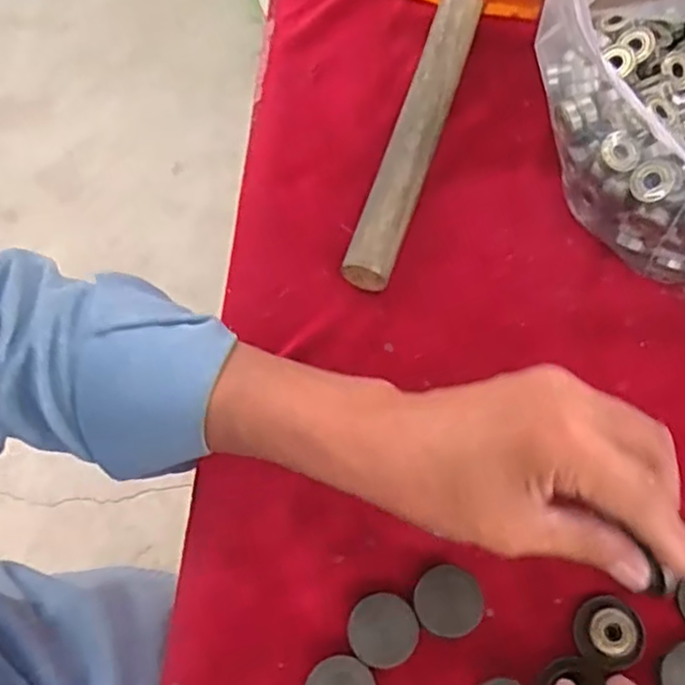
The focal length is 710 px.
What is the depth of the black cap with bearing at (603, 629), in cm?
33.6
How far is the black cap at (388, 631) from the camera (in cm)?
33.8
